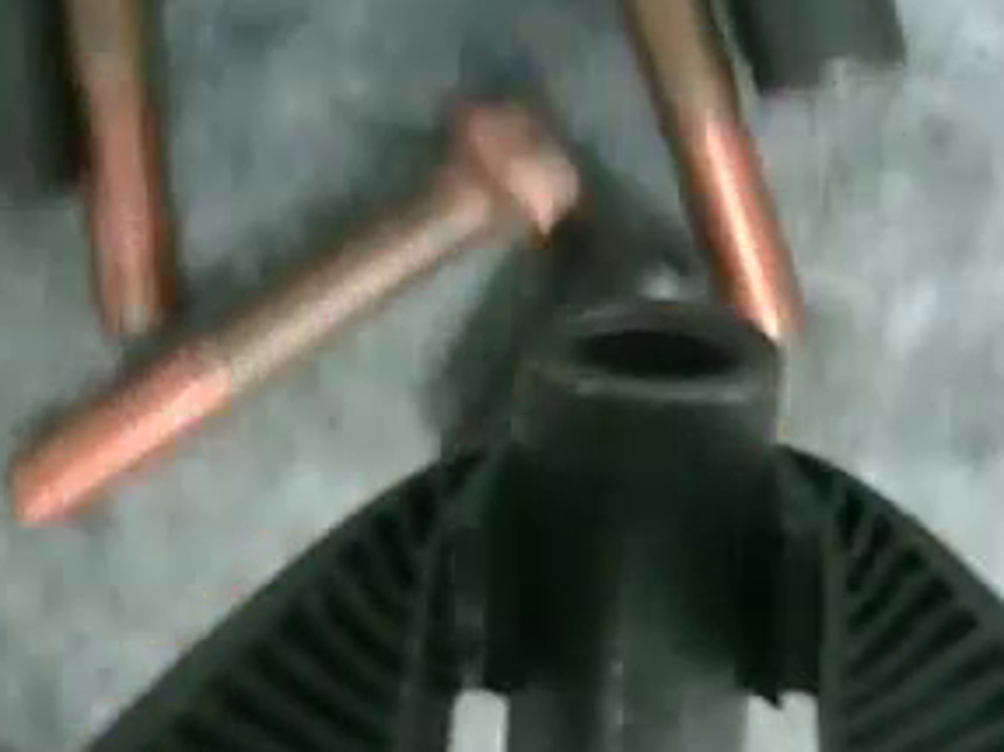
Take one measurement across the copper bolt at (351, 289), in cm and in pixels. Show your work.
True size ≈ 7.2 cm
Edge pixels: (54, 521), (551, 135)
Size in the image = √((551 - 54)² + (521 - 135)²) = 629 px
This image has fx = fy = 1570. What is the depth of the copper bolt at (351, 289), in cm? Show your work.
Depth = focal length × true size / size in the image = 1570 × 7.2 / 629 = 18.0 cm
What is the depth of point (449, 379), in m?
0.187
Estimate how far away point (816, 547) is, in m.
0.119
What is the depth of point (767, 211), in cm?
18.4
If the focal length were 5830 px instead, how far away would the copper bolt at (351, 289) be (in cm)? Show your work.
Depth = focal length × true size / size in the image = 5830 × 7.2 / 629 = 66.7 cm
